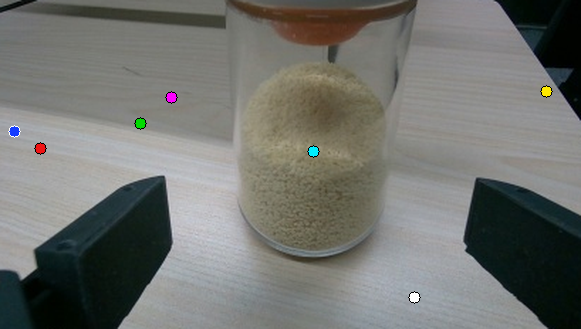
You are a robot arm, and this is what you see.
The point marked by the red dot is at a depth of 4.4 inches.
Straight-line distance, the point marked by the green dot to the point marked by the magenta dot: 0.8 inches.
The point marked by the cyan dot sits 2.3 inches from the camera.
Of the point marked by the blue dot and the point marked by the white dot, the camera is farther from the point marked by the blue dot.
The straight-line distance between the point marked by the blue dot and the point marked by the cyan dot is 5.0 inches.
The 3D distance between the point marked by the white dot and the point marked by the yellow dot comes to 4.7 inches.
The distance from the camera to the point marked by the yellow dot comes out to 5.3 inches.
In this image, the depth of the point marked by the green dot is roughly 4.8 inches.
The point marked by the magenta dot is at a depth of 5.3 inches.
